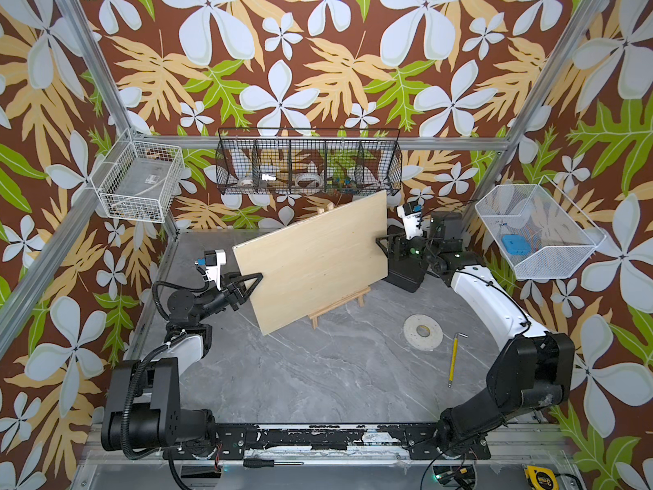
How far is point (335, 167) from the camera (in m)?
1.009
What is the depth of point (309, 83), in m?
0.830
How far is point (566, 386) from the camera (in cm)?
45.7
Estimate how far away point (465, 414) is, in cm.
61.7
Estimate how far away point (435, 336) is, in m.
0.937
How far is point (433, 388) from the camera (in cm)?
84.7
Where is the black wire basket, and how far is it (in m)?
(292, 160), 0.986 m
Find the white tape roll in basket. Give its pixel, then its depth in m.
(307, 179), 1.000 m
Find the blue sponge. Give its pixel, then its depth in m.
(518, 244), 0.832 m
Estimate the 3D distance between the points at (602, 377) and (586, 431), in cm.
14.2
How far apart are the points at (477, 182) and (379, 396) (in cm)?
83.1
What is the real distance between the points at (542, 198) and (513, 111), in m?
0.284
